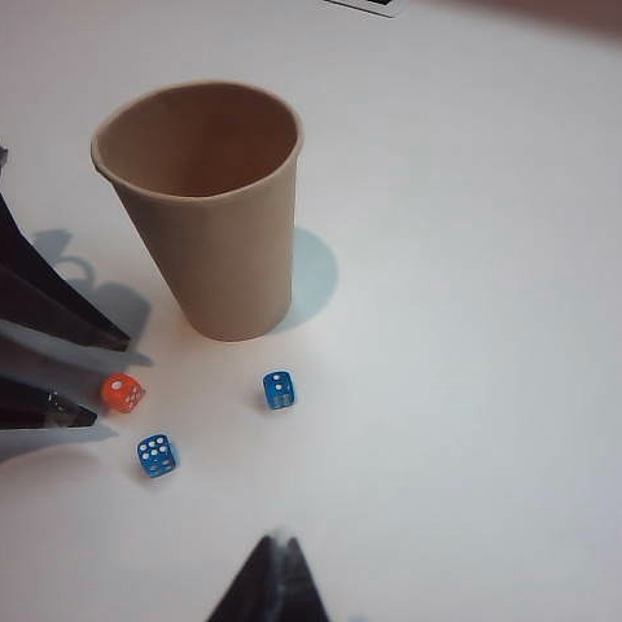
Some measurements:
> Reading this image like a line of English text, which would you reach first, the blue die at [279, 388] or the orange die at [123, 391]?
the orange die
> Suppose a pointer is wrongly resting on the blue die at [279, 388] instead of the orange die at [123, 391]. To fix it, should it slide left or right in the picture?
left
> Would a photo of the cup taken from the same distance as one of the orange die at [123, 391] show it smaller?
no
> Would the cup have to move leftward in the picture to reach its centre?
no
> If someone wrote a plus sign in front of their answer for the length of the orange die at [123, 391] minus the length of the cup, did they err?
yes
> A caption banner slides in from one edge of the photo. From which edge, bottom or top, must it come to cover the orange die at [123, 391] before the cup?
bottom
